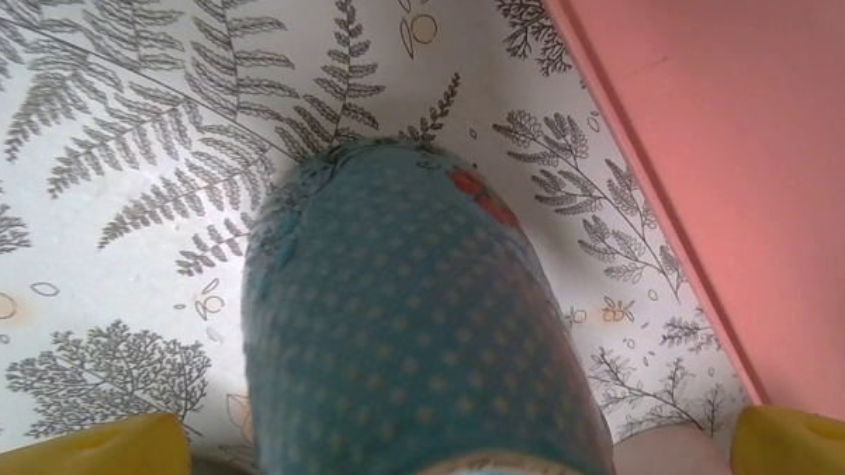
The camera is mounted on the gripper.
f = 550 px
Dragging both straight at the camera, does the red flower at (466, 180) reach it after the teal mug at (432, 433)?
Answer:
yes
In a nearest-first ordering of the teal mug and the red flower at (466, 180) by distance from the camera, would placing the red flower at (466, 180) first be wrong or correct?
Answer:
wrong
